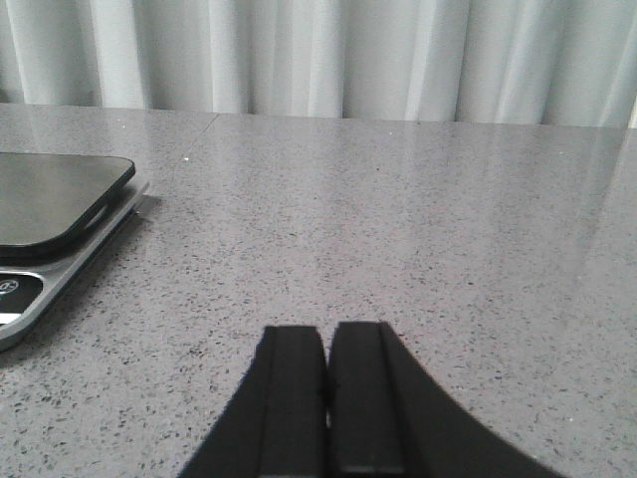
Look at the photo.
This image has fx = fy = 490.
When the surface at (x=393, y=205) and the surface at (x=159, y=410) are compared by distance to the camera, the closer is the surface at (x=159, y=410).
The surface at (x=539, y=130) is farther from the camera than the surface at (x=89, y=267) by 34.1 cm.
The vector from the surface at (x=89, y=267) to the surface at (x=41, y=243) has a length of 4.8 cm.
From the lens, the surface at (x=460, y=332) is about 26.2 cm away.
In camera coordinates, the surface at (x=46, y=363) has a depth of 23.0 cm.
Judging by eye, the surface at (x=41, y=243) is 26.2 cm from the camera.
